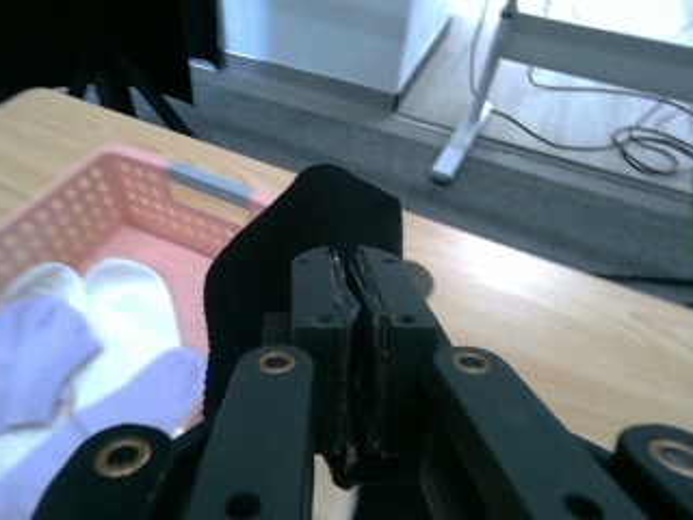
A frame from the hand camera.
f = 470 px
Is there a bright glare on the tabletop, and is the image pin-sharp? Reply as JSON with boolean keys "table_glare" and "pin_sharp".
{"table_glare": true, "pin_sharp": false}

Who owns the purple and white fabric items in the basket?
Can't tell from the photo

Estimate how far from the lens the pink basket at x=113, y=180 is. Roughly is fine. Spell it out.
forty centimetres

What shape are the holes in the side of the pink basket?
Small and round

